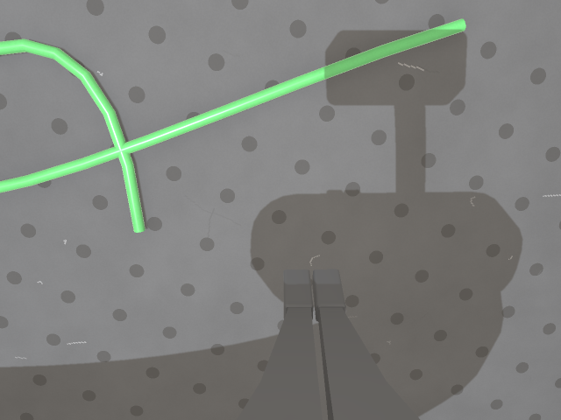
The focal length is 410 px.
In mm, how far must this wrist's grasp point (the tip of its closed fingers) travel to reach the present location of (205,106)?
124

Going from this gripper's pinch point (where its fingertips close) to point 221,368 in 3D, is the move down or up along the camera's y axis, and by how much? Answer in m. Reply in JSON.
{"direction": "down", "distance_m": 0.080}

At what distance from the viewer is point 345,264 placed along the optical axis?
243mm

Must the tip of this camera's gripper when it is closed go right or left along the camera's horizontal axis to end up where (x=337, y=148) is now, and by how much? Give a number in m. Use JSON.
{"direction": "right", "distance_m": 0.021}

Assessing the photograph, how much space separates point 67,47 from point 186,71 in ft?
0.19

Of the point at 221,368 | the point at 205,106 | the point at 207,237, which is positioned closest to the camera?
the point at 205,106

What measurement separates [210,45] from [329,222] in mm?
114

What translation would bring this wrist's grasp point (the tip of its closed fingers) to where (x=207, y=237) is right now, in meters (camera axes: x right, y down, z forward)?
(-0.052, -0.005, 0.105)

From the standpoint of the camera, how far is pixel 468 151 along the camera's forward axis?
0.743 feet

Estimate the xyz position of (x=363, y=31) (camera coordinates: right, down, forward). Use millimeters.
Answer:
(42, -90, 207)

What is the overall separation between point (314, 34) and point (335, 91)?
3.0cm

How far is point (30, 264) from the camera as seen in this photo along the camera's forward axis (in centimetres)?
23.5

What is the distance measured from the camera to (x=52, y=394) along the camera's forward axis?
0.852 feet

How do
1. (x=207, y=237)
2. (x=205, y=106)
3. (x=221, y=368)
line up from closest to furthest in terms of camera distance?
1. (x=205, y=106)
2. (x=207, y=237)
3. (x=221, y=368)

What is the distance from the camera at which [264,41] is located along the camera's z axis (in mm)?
206

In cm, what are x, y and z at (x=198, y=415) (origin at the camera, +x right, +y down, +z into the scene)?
(-5.4, 13.5, 26.9)

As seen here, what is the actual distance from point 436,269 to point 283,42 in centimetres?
15.7

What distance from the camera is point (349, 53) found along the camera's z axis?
210mm

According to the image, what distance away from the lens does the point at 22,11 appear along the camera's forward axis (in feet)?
0.65

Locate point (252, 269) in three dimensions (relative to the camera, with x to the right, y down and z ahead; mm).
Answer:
(-17, 35, 241)

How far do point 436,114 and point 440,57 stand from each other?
2.9 centimetres

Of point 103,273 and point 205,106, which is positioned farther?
point 103,273

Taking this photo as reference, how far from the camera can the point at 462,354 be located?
0.865 feet

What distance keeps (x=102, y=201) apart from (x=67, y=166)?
25 millimetres

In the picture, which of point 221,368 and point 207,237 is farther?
point 221,368

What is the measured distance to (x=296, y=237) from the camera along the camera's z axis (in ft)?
0.78
